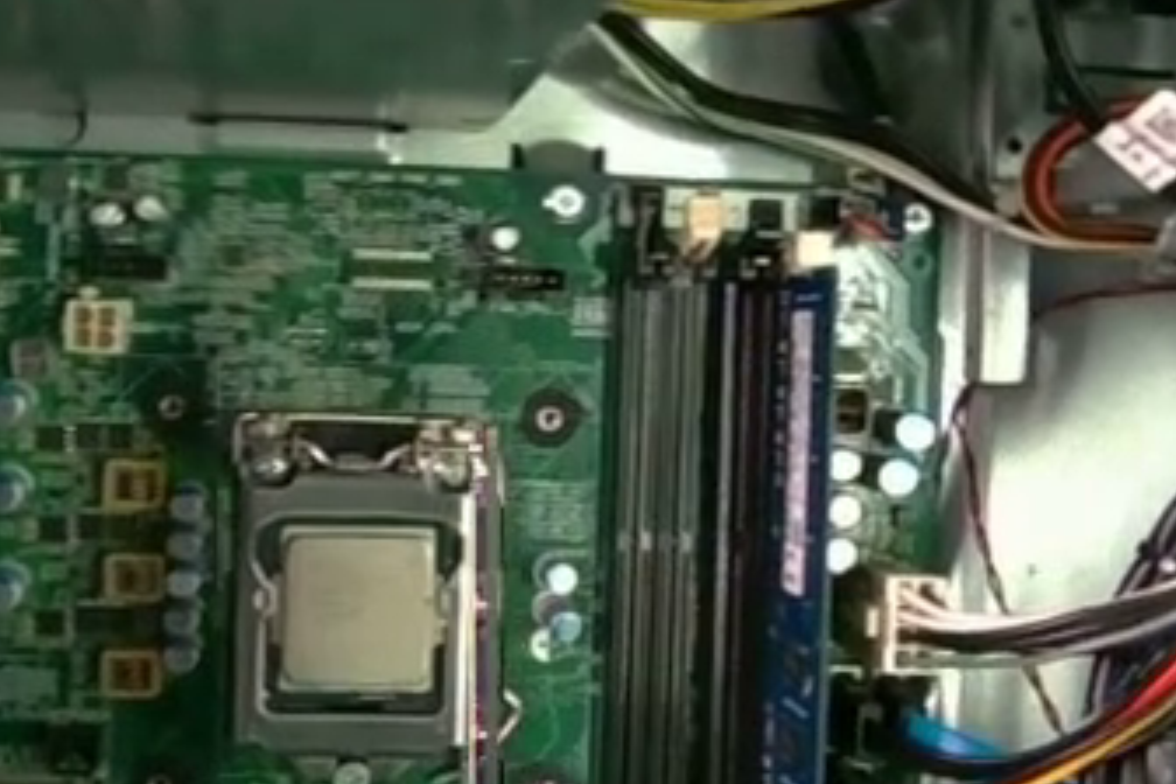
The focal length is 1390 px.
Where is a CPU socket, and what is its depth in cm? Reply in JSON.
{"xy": [369, 512], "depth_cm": 27.1}
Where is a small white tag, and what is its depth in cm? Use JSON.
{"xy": [1163, 138], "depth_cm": 21.3}
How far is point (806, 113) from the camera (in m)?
0.282
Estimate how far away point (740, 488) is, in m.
0.277
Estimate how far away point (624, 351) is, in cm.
27.8
